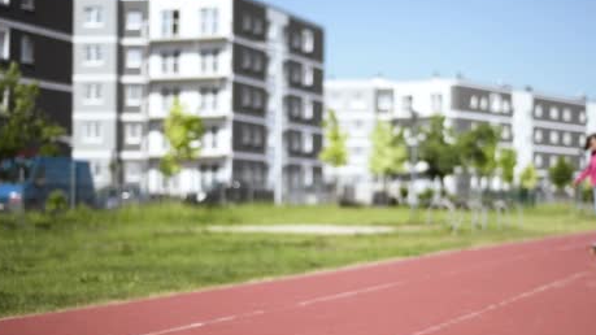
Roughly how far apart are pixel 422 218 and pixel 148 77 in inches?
1550

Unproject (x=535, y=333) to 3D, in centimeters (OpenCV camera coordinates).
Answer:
(201, 140, 864)

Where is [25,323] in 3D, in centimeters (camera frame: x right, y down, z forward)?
(-254, 146, 968)

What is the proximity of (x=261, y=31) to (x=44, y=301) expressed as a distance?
2577 inches

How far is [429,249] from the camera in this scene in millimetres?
20366

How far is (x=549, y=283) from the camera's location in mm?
13120

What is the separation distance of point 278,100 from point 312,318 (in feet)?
226

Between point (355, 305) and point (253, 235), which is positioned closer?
point (355, 305)

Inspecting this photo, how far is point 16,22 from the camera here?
50.8 m

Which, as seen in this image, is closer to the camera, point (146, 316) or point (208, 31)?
point (146, 316)

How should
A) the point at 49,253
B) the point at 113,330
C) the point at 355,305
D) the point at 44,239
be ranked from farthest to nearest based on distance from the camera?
the point at 44,239, the point at 49,253, the point at 355,305, the point at 113,330

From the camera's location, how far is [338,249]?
20.3 metres

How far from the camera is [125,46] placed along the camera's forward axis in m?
75.1

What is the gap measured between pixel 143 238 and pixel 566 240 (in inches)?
393

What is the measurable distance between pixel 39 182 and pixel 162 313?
28734mm

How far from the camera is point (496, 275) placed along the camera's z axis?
1450 centimetres

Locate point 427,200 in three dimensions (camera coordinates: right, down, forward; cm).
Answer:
(764, 195, 6052)

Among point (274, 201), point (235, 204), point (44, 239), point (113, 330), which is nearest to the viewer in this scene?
point (113, 330)

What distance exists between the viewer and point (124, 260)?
1721cm

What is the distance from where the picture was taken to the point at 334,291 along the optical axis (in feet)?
41.2

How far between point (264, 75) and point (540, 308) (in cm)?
6687

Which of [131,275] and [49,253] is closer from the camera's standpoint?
[131,275]

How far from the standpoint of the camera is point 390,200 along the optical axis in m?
77.6
